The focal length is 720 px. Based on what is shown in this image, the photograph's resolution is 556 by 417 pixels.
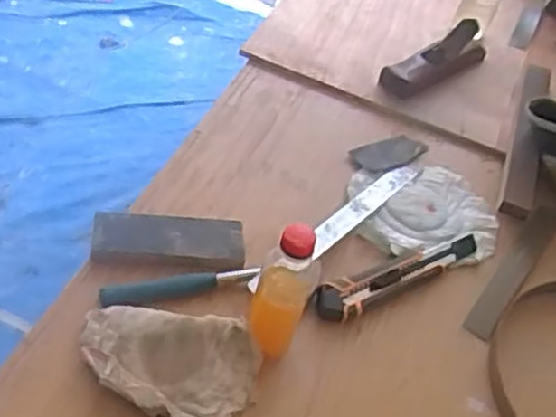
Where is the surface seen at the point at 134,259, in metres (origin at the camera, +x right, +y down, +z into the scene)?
(-0.163, 0.058, 0.804)

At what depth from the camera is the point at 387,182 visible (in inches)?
37.83

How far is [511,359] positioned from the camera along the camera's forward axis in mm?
838

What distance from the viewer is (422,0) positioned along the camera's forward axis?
49.92 inches

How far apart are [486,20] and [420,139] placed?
0.930 feet

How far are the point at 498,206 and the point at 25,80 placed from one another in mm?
1361

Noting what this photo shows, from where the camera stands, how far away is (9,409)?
0.666 m

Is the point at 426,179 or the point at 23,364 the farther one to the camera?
the point at 426,179

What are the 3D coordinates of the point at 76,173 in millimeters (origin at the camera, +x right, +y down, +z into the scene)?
(-478, -82, 1658)

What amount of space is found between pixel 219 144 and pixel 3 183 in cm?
88.8

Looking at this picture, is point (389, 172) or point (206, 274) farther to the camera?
point (389, 172)

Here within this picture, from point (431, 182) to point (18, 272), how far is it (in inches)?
35.64

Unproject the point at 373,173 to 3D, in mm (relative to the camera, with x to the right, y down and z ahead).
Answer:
(120, -47, 972)

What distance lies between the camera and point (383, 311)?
83.9cm

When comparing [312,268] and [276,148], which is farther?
[276,148]

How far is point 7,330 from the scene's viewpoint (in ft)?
4.464

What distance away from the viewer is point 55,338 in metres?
0.707

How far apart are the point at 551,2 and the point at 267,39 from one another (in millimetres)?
498

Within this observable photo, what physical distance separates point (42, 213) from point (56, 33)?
69.6 centimetres

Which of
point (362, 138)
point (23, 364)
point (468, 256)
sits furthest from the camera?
point (362, 138)

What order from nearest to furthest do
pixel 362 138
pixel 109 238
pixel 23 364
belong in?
pixel 23 364, pixel 109 238, pixel 362 138

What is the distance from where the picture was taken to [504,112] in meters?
1.096

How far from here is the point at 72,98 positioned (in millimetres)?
1835
